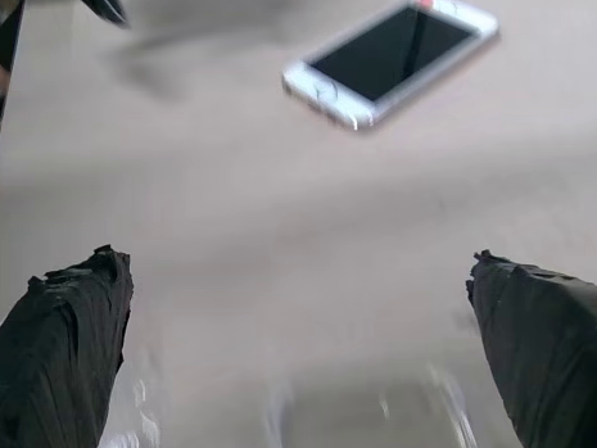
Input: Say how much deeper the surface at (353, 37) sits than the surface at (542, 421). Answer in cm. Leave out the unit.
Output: 20.0
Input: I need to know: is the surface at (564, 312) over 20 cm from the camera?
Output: no
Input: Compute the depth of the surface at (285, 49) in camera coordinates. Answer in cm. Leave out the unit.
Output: 28.0
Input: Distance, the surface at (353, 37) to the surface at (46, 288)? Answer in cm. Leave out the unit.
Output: 24.3
